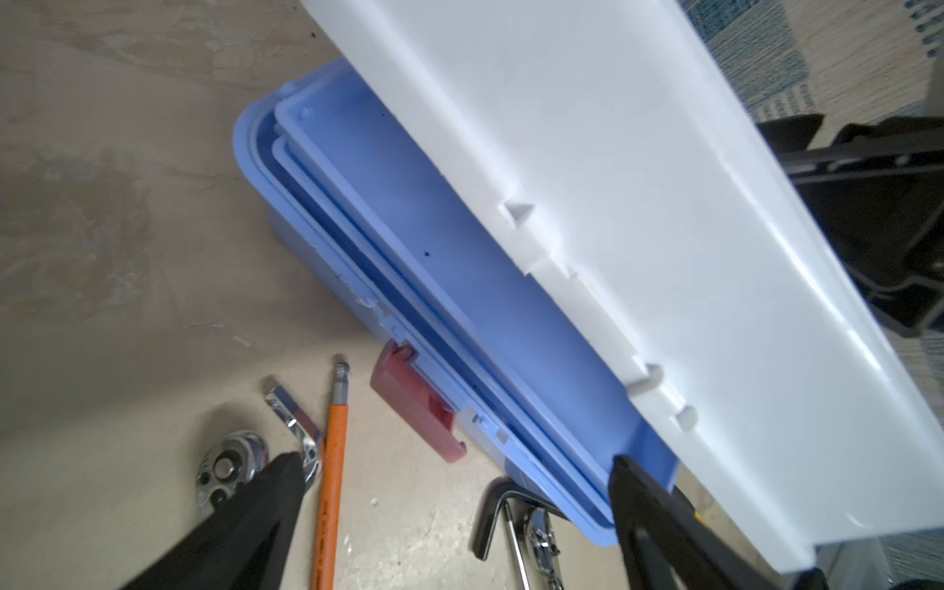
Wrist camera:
> Horizontally speaking, is the ratchet located at (229, 470) between the hanging pink latch located at (414, 404) and the right edge of the image?
no
> For a grab at the centre of this view, which way would the grab be too far relative to the ratchet located at (229, 470), right or left?
right
